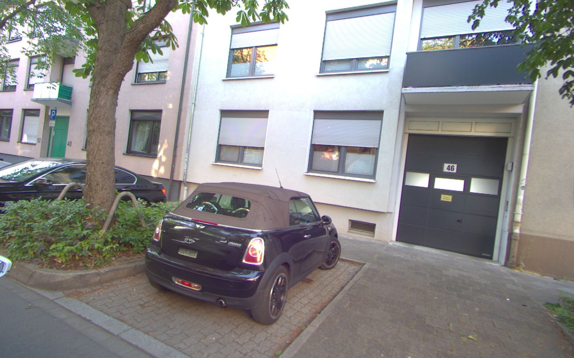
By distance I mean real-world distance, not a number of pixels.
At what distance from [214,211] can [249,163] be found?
6937mm

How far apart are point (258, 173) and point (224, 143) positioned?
193 centimetres

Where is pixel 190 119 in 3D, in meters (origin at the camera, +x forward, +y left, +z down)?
(11.38, 3.77, -2.52)

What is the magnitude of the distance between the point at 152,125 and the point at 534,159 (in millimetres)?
15145

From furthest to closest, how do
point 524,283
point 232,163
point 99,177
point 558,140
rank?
point 232,163 > point 558,140 > point 524,283 > point 99,177

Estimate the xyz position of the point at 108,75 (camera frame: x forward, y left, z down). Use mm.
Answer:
(4118, 2517, -1497)

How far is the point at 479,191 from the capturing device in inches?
305

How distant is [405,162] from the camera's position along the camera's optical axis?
8471mm

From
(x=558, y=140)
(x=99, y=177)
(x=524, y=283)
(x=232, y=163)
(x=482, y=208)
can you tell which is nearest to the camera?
(x=99, y=177)

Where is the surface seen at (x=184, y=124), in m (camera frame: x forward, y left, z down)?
(11.51, 4.08, -2.33)

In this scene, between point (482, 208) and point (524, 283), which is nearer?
point (524, 283)

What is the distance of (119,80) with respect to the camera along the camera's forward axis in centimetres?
416

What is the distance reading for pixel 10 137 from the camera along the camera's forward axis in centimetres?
1793

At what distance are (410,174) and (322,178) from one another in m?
2.51

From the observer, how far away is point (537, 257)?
659 centimetres

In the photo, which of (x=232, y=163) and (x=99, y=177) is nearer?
(x=99, y=177)

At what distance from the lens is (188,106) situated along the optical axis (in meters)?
11.5

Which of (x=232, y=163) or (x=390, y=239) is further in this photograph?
(x=232, y=163)

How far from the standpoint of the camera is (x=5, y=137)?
1884 cm

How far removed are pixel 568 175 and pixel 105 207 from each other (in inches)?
358

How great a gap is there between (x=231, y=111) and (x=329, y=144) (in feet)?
13.0

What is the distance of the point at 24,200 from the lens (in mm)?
4984

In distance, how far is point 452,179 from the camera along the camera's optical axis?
26.4 ft
